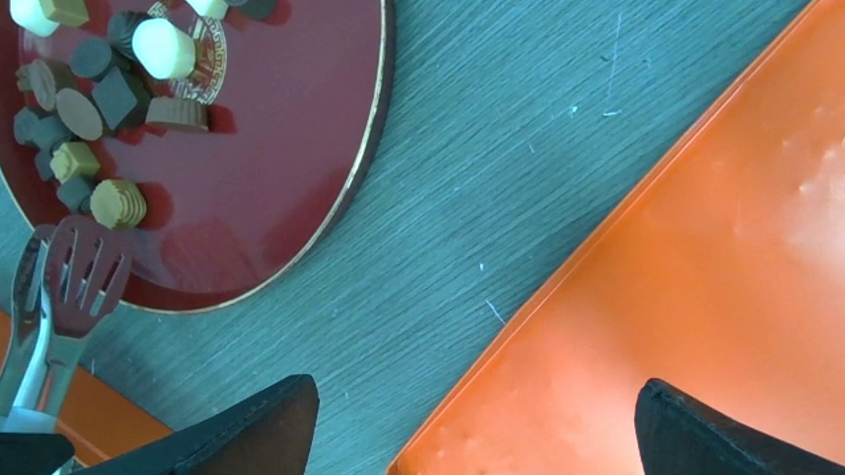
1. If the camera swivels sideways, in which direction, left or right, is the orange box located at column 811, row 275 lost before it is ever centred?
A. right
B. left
B. left
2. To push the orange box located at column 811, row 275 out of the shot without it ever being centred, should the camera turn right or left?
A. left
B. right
A. left
